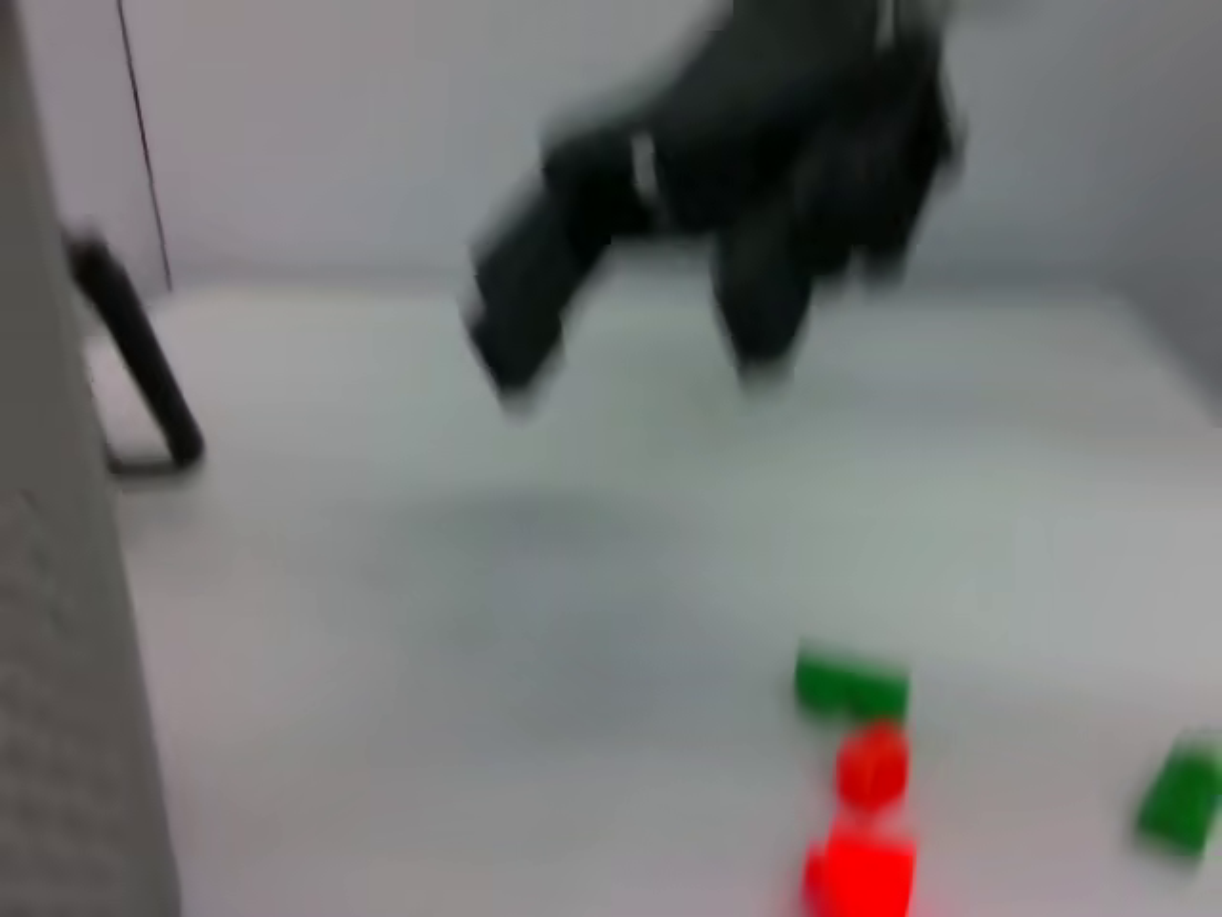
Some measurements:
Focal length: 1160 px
The green block @ (x=833, y=686) lands on which side, right or left, if the image is flipped top-to-bottom?
A: right
B: left
=> A
To drag the red block @ (x=871, y=763) toward the centre of the photo, which way should it be pulled, left or right?
A: left
B: right
=> A
Is the red block @ (x=871, y=763) neither left of the centre nor in the exact middle of the photo?
A: no
B: yes
=> B
